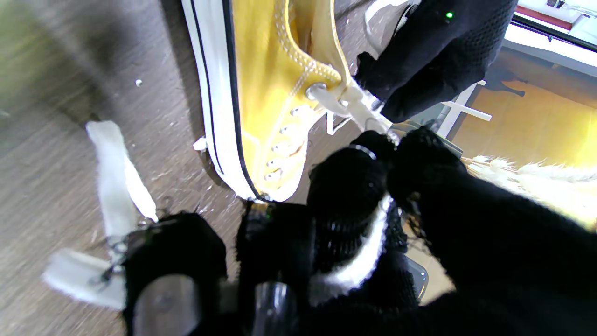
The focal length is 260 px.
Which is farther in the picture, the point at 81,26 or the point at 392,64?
the point at 392,64

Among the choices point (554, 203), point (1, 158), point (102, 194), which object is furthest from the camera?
point (554, 203)

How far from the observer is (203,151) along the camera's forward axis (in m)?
0.197

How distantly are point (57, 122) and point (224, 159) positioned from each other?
0.092m

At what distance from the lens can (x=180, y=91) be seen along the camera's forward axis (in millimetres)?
152

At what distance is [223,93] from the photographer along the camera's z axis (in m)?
0.142

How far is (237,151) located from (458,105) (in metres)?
0.688

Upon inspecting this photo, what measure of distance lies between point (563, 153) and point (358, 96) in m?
0.708

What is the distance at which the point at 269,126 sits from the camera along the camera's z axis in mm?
159

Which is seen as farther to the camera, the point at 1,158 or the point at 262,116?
the point at 262,116

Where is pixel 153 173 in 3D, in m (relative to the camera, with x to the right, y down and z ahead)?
(-0.094, 0.001, 0.167)

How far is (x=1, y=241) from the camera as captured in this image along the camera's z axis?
0.111 meters

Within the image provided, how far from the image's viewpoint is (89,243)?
153mm

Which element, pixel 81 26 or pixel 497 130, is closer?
pixel 81 26

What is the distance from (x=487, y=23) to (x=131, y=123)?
0.201m

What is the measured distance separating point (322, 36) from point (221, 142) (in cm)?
9.0

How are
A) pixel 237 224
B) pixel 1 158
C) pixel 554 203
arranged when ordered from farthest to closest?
1. pixel 554 203
2. pixel 237 224
3. pixel 1 158

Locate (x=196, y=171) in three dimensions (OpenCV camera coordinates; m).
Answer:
(-0.079, -0.001, 0.203)

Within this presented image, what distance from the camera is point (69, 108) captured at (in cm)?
10.7

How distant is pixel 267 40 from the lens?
117 millimetres

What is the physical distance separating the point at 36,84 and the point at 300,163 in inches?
7.00

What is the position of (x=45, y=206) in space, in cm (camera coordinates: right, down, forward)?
(-12.0, 1.6, 12.0)

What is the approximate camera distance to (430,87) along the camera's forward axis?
17.6cm
